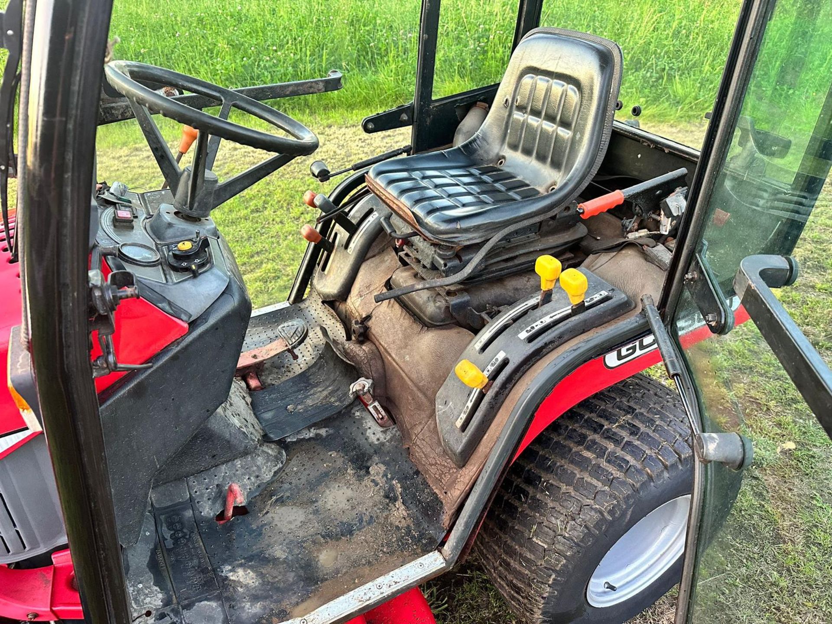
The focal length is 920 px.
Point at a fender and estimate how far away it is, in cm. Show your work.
Position in the image: (606, 375)
Endpoints: (511, 460), (741, 307)
Apparent size = √((741 - 511)² + (460 - 307)²) = 276 px
True size ≈ 54.2 cm
Distance = focal length · true size / apparent size = 920 · 54.2 / 276 = 180.7 cm
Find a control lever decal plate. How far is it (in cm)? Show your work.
Position in the image: (516, 357)
Endpoints: (439, 428), (601, 279)
Apparent size = √((601 - 439)² + (428 - 279)²) = 220 px
True size ≈ 44.4 cm
Distance = focal length · true size / apparent size = 920 · 44.4 / 220 = 185.7 cm
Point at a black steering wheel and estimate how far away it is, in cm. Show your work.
Position in the image: (209, 135)
Endpoints: (107, 81), (279, 167)
Apparent size = √((279 - 107)² + (167 - 81)²) = 192 px
True size ≈ 36.2 cm
Distance = focal length · true size / apparent size = 920 · 36.2 / 192 = 173.5 cm
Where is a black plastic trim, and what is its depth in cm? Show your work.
Position in the image: (524, 422)
Endpoints: (442, 549), (639, 314)
Apparent size = √((639 - 442)² + (549 - 314)²) = 307 px
True size ≈ 57.2 cm
Distance = focal length · true size / apparent size = 920 · 57.2 / 307 = 171.4 cm
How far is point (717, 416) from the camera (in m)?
1.442
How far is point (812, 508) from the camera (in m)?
1.260
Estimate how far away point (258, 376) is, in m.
2.271
